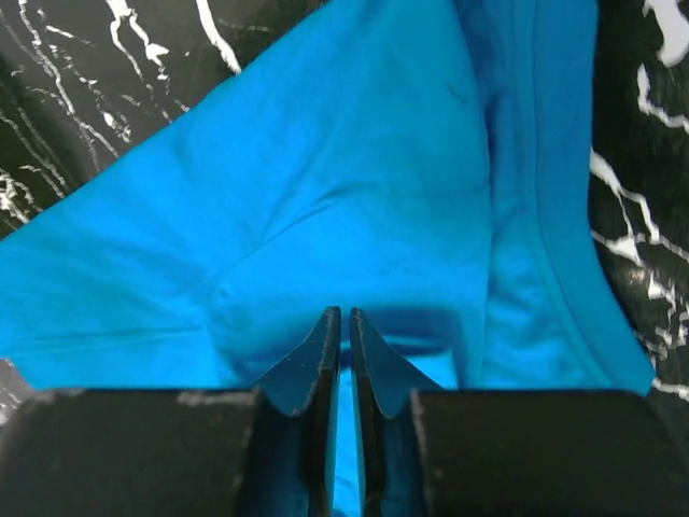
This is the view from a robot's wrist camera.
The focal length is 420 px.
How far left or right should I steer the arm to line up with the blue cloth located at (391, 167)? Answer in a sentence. My estimate is 1.8 centimetres right.
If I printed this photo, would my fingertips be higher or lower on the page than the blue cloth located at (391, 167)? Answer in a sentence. In the photo, the fingertips appear lower than the blue cloth located at (391, 167).
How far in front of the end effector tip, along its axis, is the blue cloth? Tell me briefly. About 4.7 centimetres, forward only.
